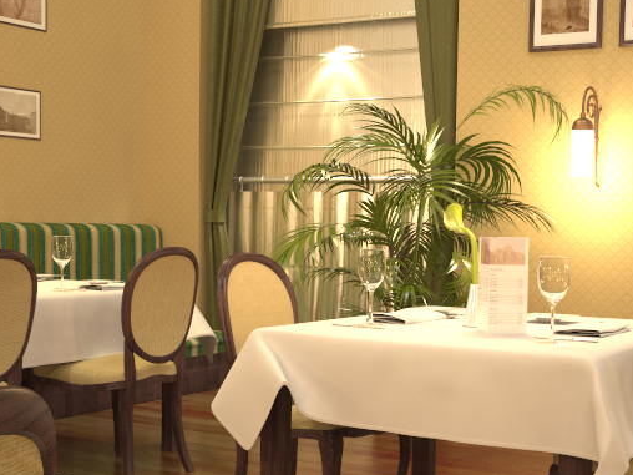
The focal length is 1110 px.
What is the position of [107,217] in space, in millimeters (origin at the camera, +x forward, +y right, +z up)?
(7316, -1352, 125)

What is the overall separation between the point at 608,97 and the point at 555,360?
11.3 feet

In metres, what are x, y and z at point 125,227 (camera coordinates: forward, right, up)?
(7.22, -1.23, 0.06)

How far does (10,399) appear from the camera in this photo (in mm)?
753

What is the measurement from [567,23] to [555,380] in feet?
12.0

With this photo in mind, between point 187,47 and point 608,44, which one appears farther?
point 187,47

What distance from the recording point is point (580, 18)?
19.2 ft

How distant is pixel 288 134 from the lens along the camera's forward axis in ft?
23.7

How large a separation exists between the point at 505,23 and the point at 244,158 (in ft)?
6.89

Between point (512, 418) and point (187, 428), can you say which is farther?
point (187, 428)

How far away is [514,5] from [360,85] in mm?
1201

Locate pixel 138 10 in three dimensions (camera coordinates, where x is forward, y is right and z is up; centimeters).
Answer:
(753, -117, 150)

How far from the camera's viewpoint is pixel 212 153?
7.29 m

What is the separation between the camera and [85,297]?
4578 millimetres

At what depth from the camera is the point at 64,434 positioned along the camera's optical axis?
17.9 ft

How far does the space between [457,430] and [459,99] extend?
12.3 ft

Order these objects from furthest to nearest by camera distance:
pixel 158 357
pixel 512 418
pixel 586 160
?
pixel 586 160, pixel 158 357, pixel 512 418

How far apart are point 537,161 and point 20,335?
124 inches

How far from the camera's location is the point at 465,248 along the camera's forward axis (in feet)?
19.6

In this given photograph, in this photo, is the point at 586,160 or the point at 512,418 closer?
the point at 512,418

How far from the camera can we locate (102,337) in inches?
182

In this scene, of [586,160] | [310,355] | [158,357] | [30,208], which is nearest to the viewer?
[310,355]

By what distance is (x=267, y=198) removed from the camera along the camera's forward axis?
23.8 ft
